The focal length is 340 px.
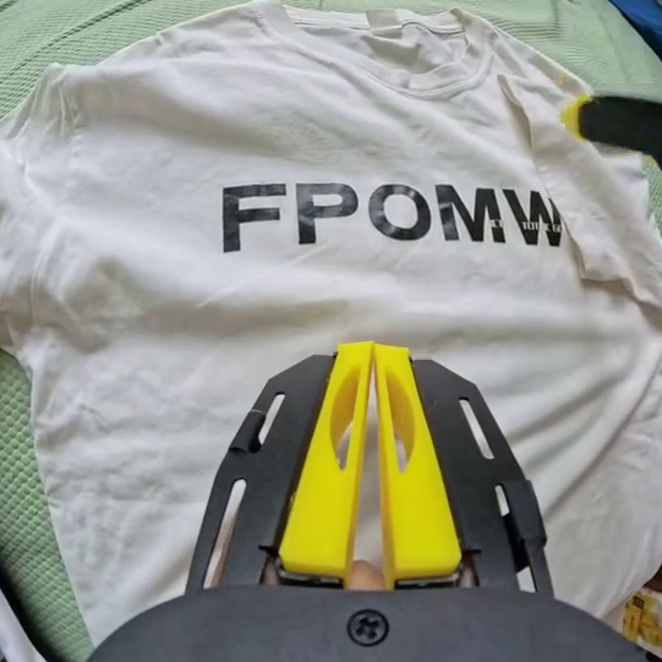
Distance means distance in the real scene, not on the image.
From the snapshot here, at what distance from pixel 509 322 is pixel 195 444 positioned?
0.710 ft

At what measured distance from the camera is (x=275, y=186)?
0.691 feet

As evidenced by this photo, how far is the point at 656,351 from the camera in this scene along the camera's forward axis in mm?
233

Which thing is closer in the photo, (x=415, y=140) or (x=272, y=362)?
(x=272, y=362)

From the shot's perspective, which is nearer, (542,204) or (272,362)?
(272,362)

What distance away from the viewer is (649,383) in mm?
228

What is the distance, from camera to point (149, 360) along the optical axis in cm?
18.3

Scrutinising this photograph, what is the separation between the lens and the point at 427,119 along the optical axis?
0.236 meters

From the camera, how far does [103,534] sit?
0.161m

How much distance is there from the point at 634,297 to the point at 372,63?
0.307m

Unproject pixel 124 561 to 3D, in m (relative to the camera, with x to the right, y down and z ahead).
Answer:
(-0.133, 0.134, 0.161)

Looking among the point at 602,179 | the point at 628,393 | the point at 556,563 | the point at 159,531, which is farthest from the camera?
the point at 602,179

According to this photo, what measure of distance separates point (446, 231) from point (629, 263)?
0.654 feet

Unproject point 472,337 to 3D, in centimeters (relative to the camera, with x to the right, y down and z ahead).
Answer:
(9.3, 0.3, 21.4)

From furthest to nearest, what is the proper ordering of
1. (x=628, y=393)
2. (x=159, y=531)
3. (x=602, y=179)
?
(x=602, y=179)
(x=628, y=393)
(x=159, y=531)

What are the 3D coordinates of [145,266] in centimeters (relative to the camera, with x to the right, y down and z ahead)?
(-11.0, -4.0, 18.9)

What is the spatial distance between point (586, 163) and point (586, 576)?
0.394 meters

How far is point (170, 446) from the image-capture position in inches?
7.00

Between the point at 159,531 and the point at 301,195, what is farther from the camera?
the point at 301,195

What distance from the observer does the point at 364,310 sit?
0.682 feet

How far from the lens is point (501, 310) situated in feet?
0.720

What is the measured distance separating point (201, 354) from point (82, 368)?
73 mm

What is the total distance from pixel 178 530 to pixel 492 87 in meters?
0.429
